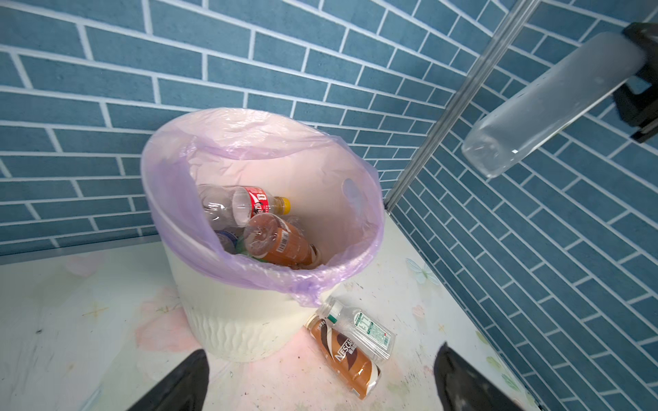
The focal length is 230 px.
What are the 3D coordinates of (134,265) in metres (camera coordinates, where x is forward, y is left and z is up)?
(0.436, 0.350, -0.072)

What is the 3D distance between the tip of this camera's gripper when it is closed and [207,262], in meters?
0.11

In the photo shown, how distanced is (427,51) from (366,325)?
55.1cm

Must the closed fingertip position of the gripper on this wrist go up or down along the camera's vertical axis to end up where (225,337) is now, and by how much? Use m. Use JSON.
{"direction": "down", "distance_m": 0.079}

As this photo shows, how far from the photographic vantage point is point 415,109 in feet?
1.99

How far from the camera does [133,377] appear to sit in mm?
339

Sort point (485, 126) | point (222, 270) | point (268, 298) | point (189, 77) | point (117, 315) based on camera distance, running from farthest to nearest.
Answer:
point (117, 315) > point (189, 77) > point (485, 126) > point (268, 298) > point (222, 270)

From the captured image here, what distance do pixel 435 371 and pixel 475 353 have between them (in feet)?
2.13

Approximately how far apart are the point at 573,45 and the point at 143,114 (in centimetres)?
80.8

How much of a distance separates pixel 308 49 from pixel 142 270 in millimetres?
474

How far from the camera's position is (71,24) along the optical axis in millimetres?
252

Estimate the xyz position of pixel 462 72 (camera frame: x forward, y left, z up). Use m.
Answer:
(0.588, -0.362, 0.363)

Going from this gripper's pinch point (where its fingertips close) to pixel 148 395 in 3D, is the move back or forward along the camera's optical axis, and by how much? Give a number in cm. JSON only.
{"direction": "back", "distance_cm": 2.3}

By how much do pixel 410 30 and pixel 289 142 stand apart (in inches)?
12.97

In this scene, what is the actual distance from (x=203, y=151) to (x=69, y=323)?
12.93 inches

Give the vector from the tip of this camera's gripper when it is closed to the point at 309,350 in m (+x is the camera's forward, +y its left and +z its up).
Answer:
(0.353, 0.021, -0.177)

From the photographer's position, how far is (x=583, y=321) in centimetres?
51.1

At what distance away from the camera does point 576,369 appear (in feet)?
1.75

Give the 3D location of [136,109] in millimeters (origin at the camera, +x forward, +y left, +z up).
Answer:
(331, 264, 155)

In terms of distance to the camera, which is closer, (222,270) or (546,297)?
(222,270)

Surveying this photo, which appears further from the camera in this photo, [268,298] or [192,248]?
[268,298]

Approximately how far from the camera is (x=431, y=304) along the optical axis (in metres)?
0.63

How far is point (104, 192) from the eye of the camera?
1.298ft

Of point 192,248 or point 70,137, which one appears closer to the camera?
point 192,248

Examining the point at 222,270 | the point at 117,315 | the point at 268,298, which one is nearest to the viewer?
the point at 222,270

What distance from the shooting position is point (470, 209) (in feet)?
2.21

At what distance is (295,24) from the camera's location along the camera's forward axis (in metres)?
0.35
